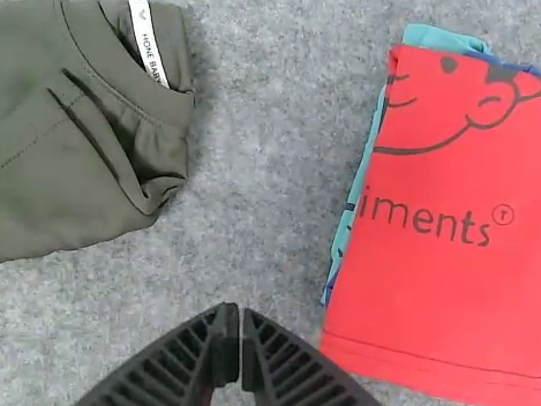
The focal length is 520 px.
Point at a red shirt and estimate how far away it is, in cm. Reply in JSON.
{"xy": [472, 235], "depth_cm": 27.5}
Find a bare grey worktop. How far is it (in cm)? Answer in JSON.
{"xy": [264, 188], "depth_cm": 30.4}
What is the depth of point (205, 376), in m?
0.116
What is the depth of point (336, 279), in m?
0.269
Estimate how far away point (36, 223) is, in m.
0.277
